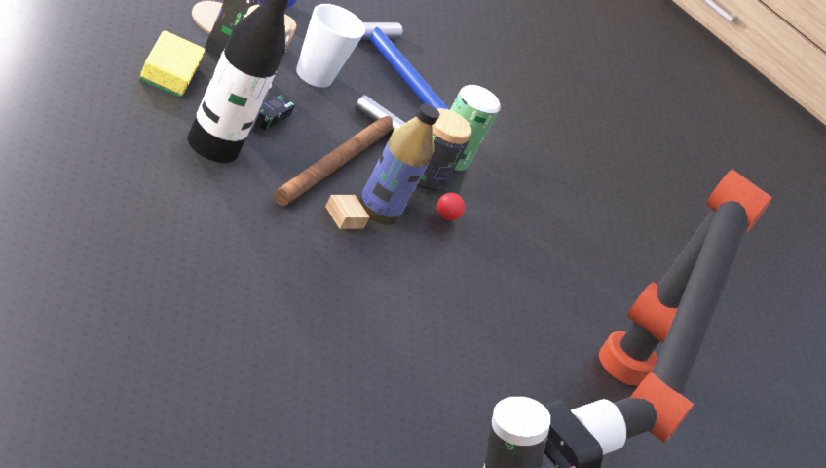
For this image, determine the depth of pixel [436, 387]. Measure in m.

2.17 meters

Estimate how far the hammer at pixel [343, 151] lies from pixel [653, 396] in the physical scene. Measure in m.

0.64 meters

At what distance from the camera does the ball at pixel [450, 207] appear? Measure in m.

2.45 meters

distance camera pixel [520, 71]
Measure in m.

2.93 meters

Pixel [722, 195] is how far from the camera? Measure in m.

2.24 meters

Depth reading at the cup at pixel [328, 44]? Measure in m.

2.56 meters

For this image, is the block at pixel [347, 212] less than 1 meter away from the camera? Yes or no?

no

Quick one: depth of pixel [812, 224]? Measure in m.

2.95 meters

